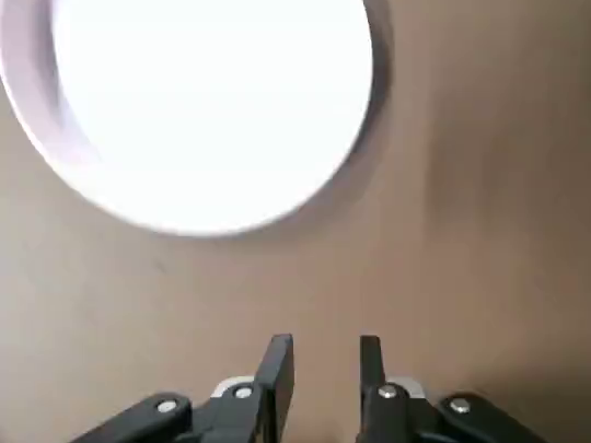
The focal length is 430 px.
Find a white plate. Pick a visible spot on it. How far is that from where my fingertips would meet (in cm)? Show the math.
Where the fingertips would meet: pixel (328, 355), depth ≈ 15.6 cm
White plate: pixel (212, 73), depth ≈ 24.0 cm
Forward = object depth − fingertip depth = 24.0 − 15.6 = 8.4 cm
Right of the fingertips ≈ -7.0 cm
Down from the fingertips ≈ -13.1 cm
Distance = √(forward² + right² + down²) = √(8.4² + (-7.0)² + (-13.1)²) = 17.1 cm
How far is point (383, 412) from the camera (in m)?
0.099
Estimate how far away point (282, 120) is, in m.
0.250
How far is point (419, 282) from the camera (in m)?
0.284
